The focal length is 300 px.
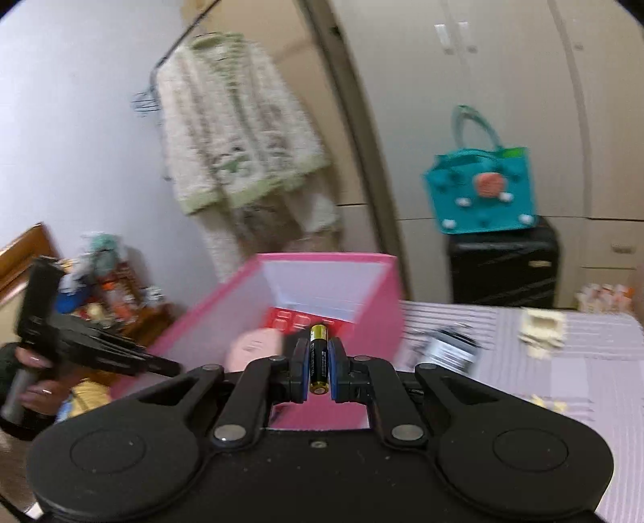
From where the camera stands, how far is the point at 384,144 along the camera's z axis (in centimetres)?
92.1

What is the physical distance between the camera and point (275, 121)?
39.35 inches

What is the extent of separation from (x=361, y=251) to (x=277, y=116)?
0.70 meters

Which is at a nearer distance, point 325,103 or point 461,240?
point 461,240

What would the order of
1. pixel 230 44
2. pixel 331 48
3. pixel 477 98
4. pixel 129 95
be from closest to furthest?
pixel 477 98, pixel 230 44, pixel 331 48, pixel 129 95

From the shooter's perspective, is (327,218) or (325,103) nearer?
(325,103)

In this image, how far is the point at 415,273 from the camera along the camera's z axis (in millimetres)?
1138

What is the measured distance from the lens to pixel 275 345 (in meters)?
0.36

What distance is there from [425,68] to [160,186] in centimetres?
128.9

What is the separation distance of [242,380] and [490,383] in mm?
280

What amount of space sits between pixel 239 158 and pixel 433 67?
692 mm

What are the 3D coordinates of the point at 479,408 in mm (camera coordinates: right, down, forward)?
(40, 32, 61)

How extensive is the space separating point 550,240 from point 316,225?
920mm

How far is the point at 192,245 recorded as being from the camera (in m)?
1.50

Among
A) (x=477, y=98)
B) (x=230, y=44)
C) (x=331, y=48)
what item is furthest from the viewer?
(x=331, y=48)

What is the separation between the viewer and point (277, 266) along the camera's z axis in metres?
0.43

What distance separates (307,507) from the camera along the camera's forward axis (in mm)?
39

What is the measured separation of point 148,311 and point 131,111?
3.250 feet

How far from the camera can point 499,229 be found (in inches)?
28.42

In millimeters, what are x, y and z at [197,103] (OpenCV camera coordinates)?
(-389, -566, 796)

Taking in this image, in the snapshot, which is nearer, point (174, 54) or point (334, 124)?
point (174, 54)

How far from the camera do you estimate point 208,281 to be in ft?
5.25

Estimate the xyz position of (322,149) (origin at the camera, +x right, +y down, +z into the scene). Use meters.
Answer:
(0.018, -0.490, 1.062)
